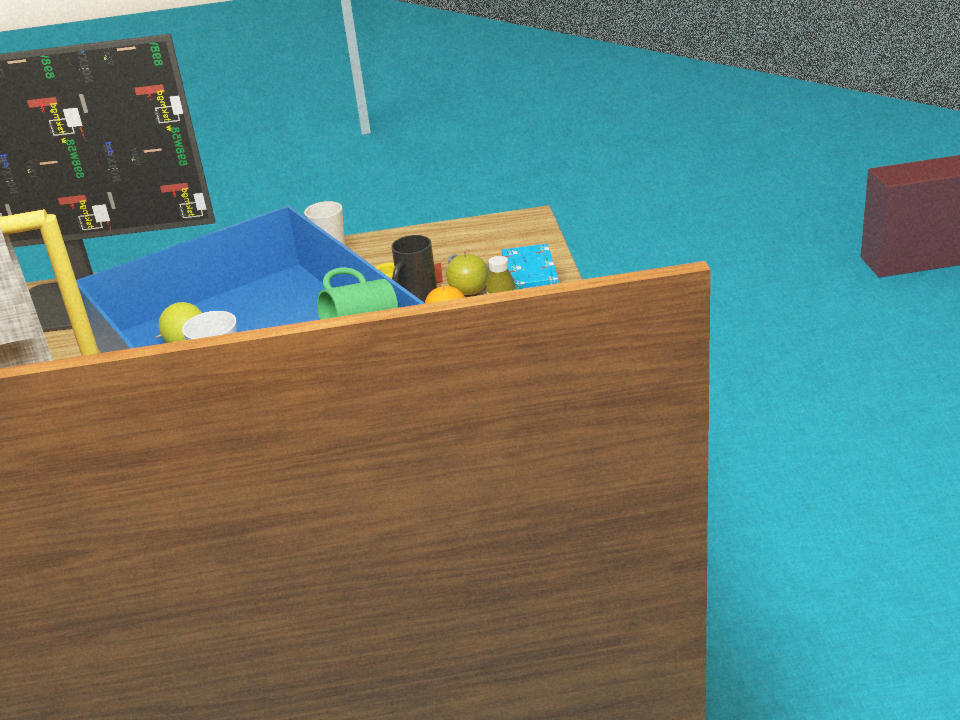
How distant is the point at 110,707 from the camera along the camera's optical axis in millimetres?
1511

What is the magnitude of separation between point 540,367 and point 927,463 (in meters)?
1.516

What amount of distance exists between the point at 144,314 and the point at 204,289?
11.4cm

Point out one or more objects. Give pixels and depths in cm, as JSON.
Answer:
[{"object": "mug", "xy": [354, 296], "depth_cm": 179.9}]

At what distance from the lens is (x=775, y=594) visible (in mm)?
2271

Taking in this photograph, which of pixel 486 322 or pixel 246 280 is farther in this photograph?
pixel 246 280

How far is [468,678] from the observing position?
157.2 centimetres

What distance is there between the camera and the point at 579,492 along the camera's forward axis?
1.430 m

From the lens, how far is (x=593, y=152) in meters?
4.044

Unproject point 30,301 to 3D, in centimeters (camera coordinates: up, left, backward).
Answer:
(7.6, 58.8, -157.6)

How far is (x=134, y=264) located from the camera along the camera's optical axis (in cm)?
204.1

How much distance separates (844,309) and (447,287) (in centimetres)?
148.0

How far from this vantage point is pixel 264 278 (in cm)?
219.1

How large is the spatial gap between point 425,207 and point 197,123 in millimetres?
1288

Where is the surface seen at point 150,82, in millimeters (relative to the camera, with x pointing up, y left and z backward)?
(452, 536, -1963)

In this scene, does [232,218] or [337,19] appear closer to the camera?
[232,218]

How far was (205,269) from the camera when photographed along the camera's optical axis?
212.0cm

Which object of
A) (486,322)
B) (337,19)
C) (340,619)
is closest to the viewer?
(486,322)
